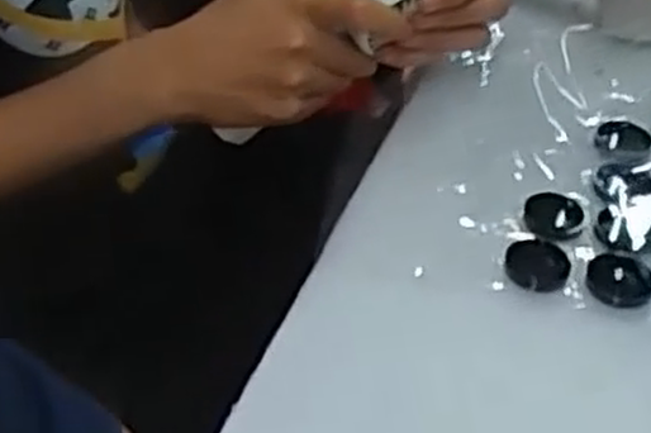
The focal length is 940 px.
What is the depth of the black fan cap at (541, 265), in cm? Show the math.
Opposite edges: (503, 265), (571, 265)
Real size ≈ 3.3 cm
Apparent size = 571 − 503 = 68 px
Depth = focal length × real size / apparent size = 940 × 3.3 / 68 = 45.6 cm
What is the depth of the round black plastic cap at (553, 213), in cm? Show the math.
Opposite edges: (522, 216), (584, 216)
Real size ≈ 3.2 cm
Apparent size = 584 − 522 = 62 px
Depth = focal length × real size / apparent size = 940 × 3.2 / 62 = 48.5 cm
